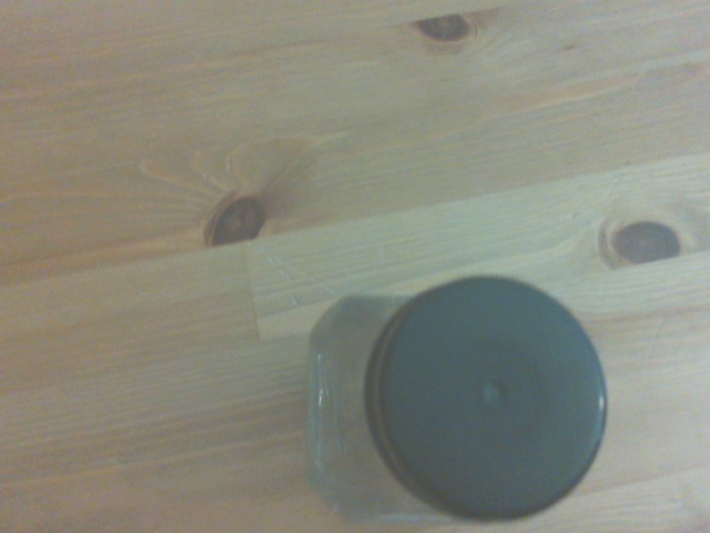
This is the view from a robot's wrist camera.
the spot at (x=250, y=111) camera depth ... 32.8 centimeters
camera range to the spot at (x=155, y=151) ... 32.3 centimeters
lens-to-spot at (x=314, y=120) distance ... 32.9 centimeters
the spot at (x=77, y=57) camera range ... 33.0 centimeters
